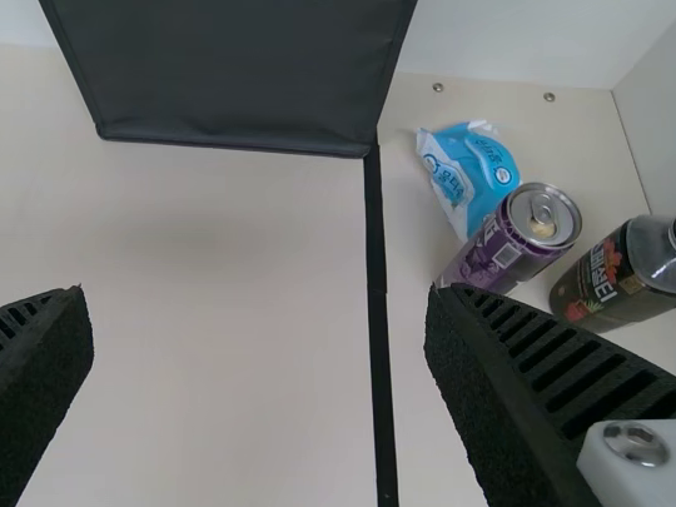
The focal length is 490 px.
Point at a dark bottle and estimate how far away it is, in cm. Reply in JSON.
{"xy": [632, 273], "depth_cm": 37.0}
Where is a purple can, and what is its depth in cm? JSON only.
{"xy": [515, 237], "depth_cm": 34.0}
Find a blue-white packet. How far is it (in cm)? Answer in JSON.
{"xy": [471, 172], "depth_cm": 47.2}
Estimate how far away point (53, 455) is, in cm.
39.3
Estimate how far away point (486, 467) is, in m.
0.082
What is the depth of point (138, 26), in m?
0.398
